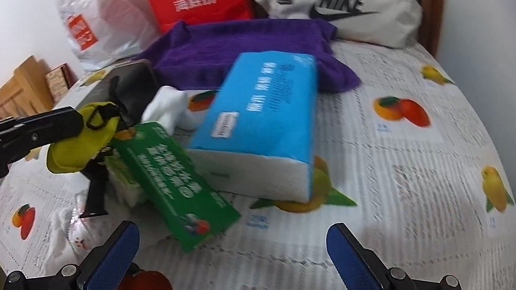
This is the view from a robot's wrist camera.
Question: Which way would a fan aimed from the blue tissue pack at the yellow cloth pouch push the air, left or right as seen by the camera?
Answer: left

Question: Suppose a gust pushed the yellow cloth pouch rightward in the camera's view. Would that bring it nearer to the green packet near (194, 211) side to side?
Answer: yes

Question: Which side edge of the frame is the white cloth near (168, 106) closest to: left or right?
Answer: left

